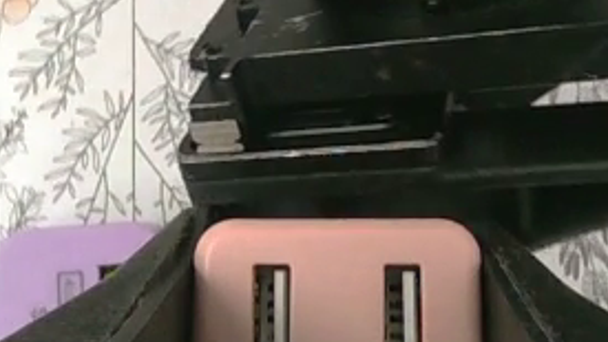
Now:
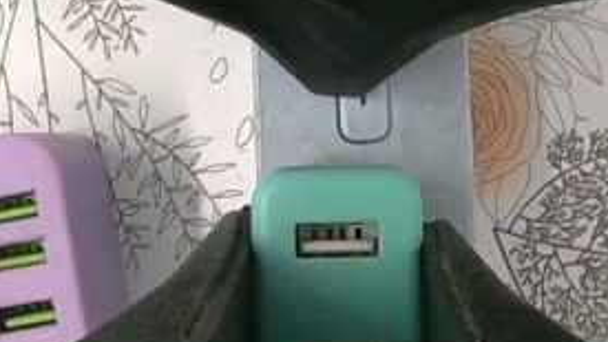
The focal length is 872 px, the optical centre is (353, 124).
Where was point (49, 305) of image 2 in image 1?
hidden
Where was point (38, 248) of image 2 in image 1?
hidden
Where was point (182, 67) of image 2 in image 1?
hidden
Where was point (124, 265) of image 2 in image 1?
hidden
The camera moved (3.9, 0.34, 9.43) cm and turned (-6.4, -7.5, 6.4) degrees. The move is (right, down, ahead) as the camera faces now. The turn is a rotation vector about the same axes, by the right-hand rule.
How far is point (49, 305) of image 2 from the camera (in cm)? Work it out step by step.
In image 1: hidden, so can't triangulate
Depth: about 17.5 cm
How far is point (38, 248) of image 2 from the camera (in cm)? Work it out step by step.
In image 1: hidden, so can't triangulate
Depth: about 17.6 cm
